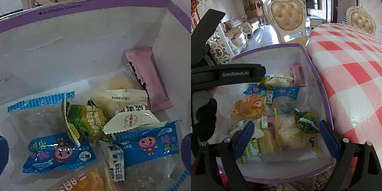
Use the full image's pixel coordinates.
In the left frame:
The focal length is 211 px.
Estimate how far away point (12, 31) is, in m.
0.18
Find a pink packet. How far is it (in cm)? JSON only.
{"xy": [147, 75], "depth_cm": 26.1}
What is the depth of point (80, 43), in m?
0.23
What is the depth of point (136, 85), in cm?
26.3
